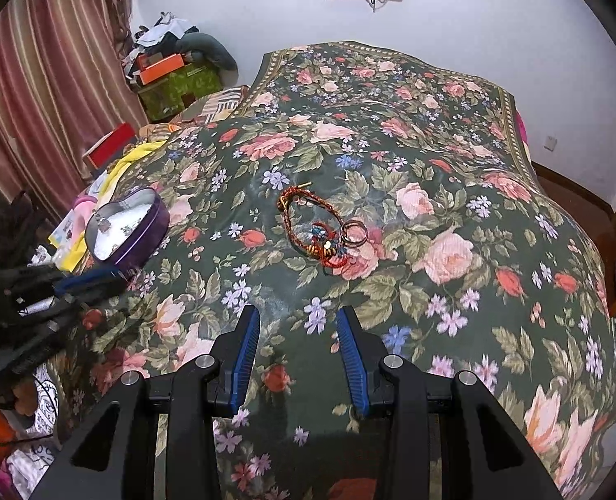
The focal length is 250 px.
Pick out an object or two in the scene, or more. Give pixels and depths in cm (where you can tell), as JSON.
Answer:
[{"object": "box", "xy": [128, 230], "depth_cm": 20.9}, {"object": "beaded charm", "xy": [323, 247], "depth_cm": 20.0}, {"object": "floral bedspread", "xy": [447, 309], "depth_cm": 11.9}, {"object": "red braided bracelet", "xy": [299, 218]}]

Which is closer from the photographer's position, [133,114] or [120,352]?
[120,352]

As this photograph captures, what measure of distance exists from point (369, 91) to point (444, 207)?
0.454m

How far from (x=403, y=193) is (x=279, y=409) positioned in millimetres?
186

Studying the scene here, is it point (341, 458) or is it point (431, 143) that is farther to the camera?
point (431, 143)

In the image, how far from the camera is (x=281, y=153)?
249 mm

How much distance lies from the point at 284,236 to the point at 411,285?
0.372ft

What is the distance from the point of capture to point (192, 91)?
127.0 cm

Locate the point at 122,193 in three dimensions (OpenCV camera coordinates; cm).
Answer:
(-26.5, -8.2, 28.7)

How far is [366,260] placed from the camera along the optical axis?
182mm

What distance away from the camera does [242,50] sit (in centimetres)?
126.5

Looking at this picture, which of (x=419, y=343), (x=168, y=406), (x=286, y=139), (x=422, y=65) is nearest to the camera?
(x=168, y=406)

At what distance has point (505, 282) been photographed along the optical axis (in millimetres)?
114

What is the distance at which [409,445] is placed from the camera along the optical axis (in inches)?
1.68

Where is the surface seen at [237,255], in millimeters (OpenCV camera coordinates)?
(-59, 5, 207)

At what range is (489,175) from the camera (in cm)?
20.1

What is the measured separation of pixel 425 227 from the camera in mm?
185

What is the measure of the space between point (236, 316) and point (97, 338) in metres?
0.139
